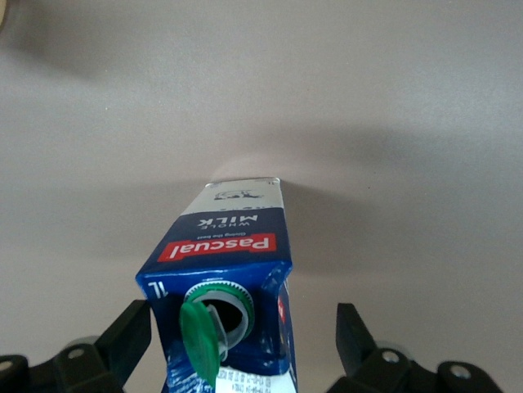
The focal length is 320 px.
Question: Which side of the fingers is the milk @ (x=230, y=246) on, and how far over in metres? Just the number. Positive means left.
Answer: 0.007

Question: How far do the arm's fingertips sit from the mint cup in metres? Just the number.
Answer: not visible

